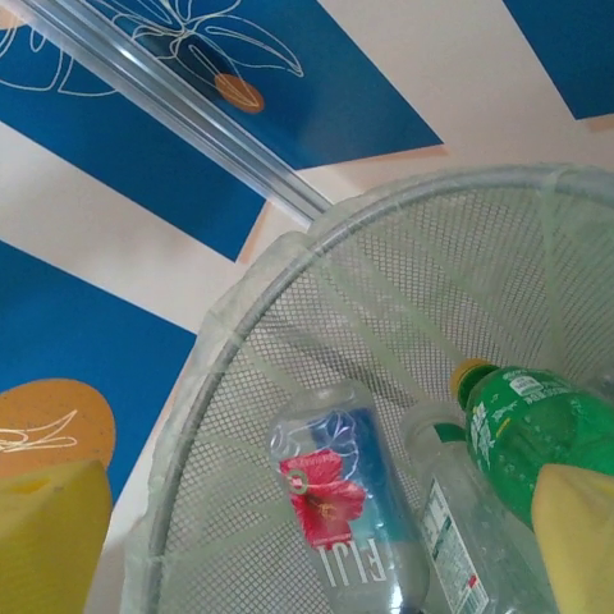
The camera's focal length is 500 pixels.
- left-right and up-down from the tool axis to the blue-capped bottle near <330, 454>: right: 0.5 cm; down: 10.7 cm
